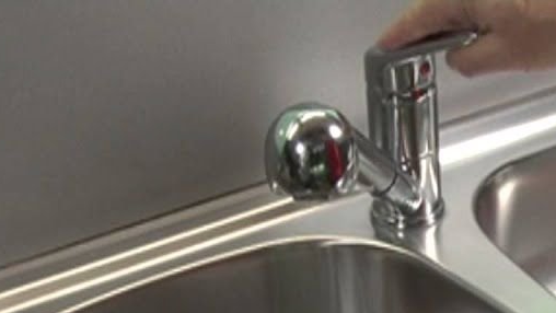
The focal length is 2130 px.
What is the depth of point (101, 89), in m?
1.43
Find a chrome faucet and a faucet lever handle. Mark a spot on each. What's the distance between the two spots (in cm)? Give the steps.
Chrome faucet: at (380, 155), depth ~ 142.0 cm
Faucet lever handle: at (410, 62), depth ~ 139.9 cm
Gap across the image ~ 6.3 cm
Depth gap = 142.0 - 139.9 = 2.1 cm
Straight-line distance = sqrt(gap across the image**2 + depth gap**2) = sqrt(6.3**2 + 2.1**2) = 6.6 cm
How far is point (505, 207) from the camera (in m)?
1.56
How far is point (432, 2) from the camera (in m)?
1.37
